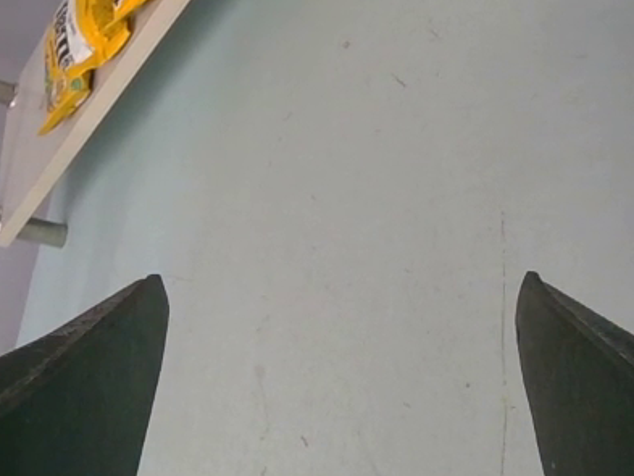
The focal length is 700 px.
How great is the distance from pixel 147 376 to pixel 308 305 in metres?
0.232

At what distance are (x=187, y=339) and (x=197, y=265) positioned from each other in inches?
1.96

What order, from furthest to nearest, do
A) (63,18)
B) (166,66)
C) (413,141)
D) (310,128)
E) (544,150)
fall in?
(166,66) → (63,18) → (310,128) → (413,141) → (544,150)

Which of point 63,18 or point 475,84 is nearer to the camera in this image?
point 475,84

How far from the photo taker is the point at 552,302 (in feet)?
0.408

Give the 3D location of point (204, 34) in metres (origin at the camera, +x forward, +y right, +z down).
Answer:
(0.552, -0.089, -0.162)

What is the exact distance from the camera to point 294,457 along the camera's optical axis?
349 mm

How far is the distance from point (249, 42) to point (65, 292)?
0.341m

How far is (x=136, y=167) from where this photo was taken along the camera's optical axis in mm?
609

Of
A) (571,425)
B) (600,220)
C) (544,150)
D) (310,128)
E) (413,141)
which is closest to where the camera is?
(571,425)

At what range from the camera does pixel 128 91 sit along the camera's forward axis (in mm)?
665

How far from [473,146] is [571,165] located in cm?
5.1

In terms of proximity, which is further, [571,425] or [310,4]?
[310,4]

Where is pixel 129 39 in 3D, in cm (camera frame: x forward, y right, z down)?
(48.9, -13.1, -14.0)

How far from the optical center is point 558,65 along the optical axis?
26.7 centimetres

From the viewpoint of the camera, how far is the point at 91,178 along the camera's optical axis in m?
0.700

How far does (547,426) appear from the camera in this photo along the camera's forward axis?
0.410 feet

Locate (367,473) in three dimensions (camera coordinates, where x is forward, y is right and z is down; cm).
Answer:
(30.6, 2.2, 10.2)

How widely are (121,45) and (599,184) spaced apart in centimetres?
36.3

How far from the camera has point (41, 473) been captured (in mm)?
89

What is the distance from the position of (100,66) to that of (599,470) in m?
0.503

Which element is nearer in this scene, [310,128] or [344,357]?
[344,357]

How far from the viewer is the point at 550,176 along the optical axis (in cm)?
25.9
